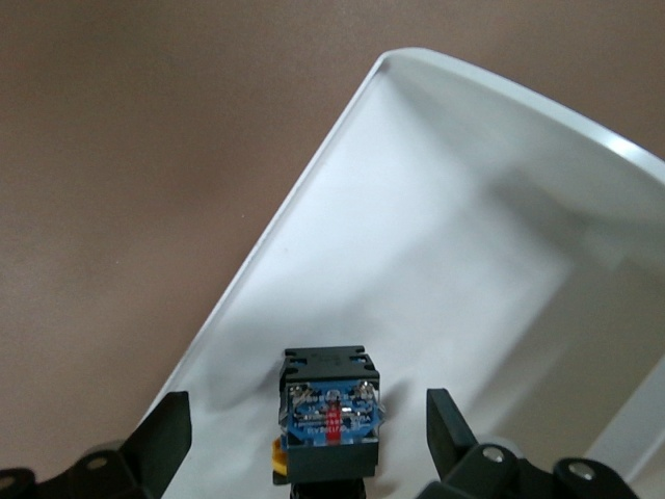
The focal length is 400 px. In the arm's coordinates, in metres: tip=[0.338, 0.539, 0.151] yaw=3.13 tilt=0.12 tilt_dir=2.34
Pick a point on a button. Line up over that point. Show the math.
Button: at (330, 417)
Where the gripper would land: (308, 397)
Offset right in the picture ≈ 0.008 m
Offset up in the picture ≈ 0.005 m, after correcting for the viewing angle (in raw pixels, the point is below the landing spot)
Picture right, in the arm's axes = (cos(yaw), sin(yaw)) = (cos(3.13), sin(3.13)) = (-1.000, 0.012)
Picture up, in the arm's axes = (-sin(yaw), cos(yaw)) = (-0.012, -1.000)
Move = offset right * picture right + offset up * picture up = 0.008 * (-1.000, 0.012) + 0.005 * (-0.012, -1.000) = (-0.008, -0.005) m
Target = tip + move = (0.338, 0.539) + (-0.008, -0.005) = (0.330, 0.534) m
Length of the move = sqrt((-0.008)^2 + (-0.005)^2) = 0.009 m
Lined up before the move (within 0.02 m)? 0.009 < 0.02, so yes
